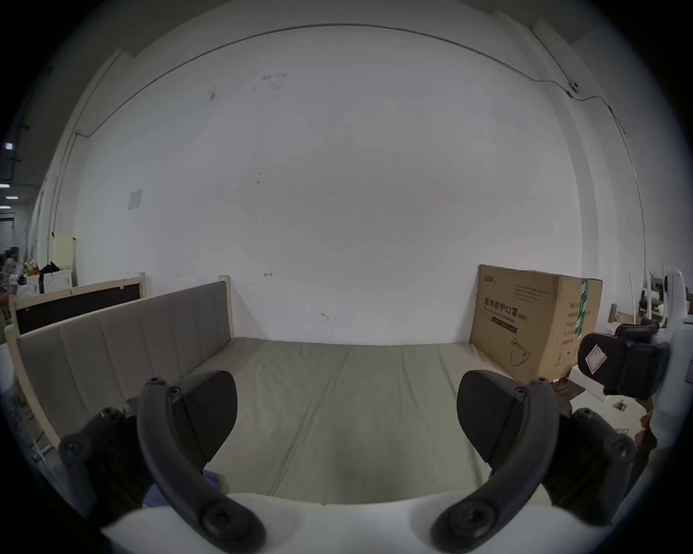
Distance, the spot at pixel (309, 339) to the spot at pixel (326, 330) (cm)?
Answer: 11.7 cm
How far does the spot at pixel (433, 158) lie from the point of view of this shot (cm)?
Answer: 103.5 cm
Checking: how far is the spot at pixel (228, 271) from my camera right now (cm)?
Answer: 111.5 cm
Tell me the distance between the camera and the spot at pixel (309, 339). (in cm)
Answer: 115.5 cm
